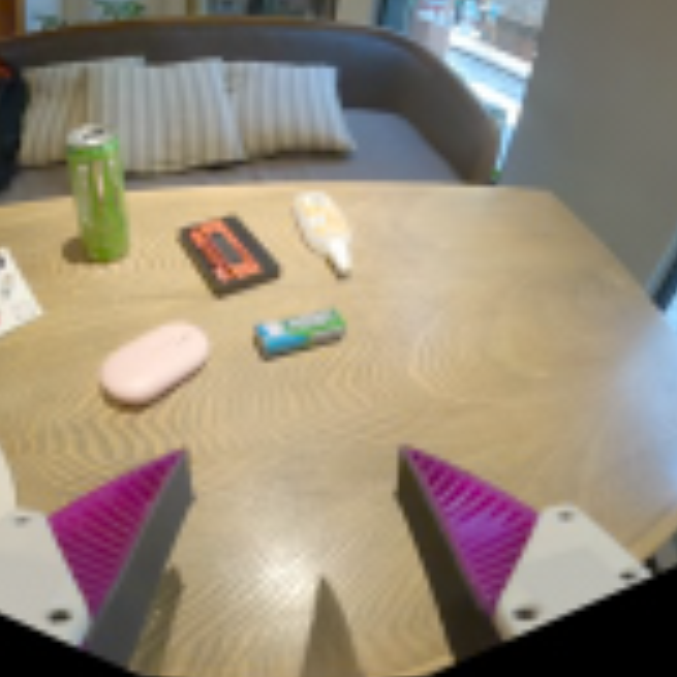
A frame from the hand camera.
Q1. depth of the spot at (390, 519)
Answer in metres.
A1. 0.330 m.

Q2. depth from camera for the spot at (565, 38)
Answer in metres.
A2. 0.972 m.

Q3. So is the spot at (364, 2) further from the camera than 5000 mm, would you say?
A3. No.

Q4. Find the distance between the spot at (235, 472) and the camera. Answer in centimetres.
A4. 33.4 cm.

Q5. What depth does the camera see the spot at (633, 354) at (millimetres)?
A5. 501 mm.

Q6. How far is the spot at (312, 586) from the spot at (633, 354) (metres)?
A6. 0.480 m.

